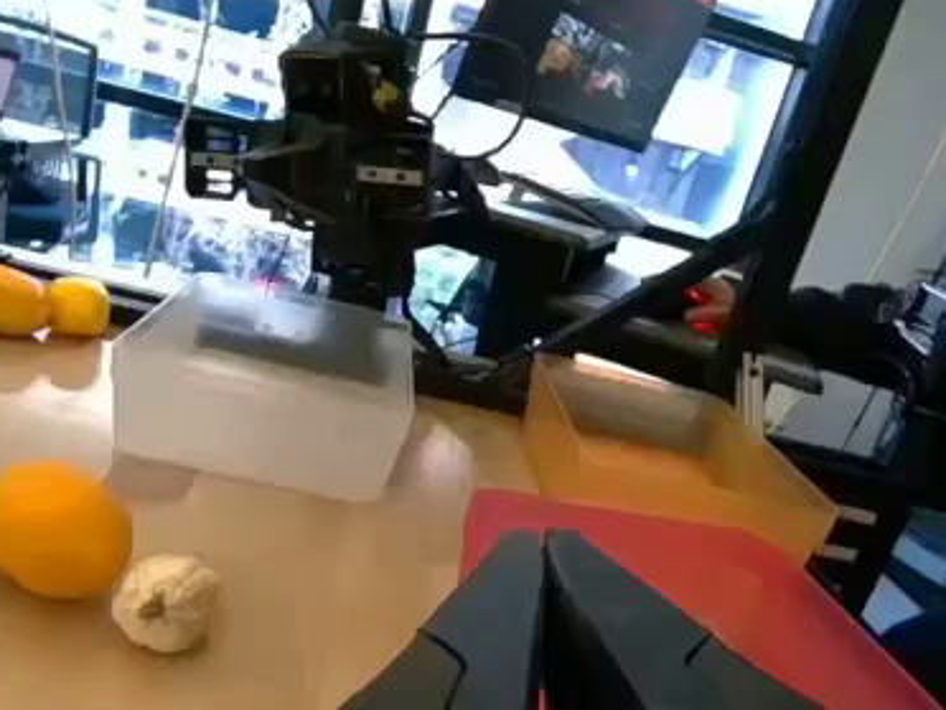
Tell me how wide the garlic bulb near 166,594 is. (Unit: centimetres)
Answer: 4.0 cm
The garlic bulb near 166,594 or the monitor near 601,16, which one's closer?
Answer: The garlic bulb
